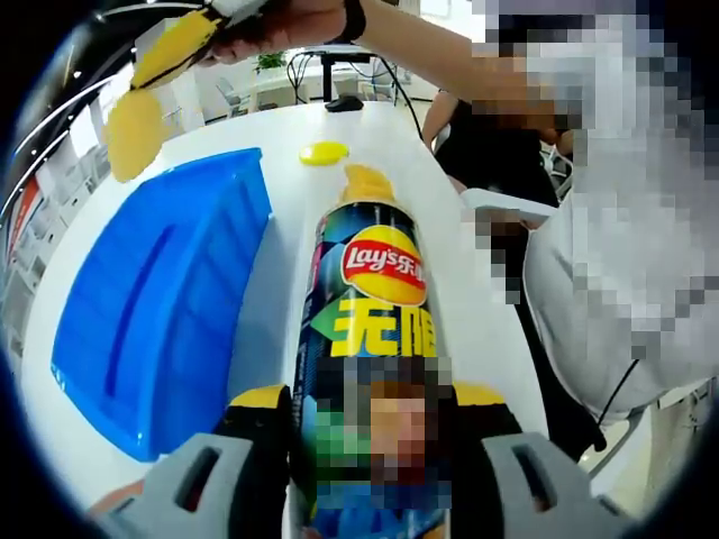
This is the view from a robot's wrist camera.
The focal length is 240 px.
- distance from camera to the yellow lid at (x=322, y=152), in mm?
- 298 millimeters
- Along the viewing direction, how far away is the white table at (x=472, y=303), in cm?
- 16.7 centimeters
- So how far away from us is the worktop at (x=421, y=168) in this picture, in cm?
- 28.8 centimeters
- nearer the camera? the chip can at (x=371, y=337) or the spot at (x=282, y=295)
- The chip can at (x=371, y=337)
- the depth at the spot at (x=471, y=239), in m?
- 0.209 meters
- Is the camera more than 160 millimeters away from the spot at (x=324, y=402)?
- No
